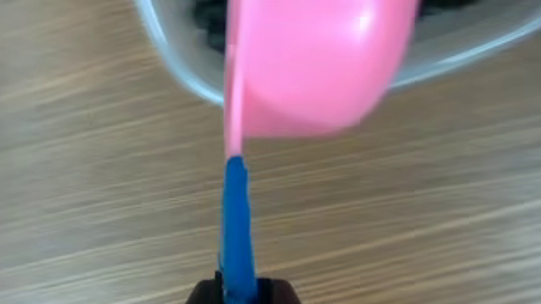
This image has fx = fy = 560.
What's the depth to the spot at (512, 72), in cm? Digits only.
27.5

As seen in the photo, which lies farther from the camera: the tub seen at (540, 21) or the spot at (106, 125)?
spot at (106, 125)

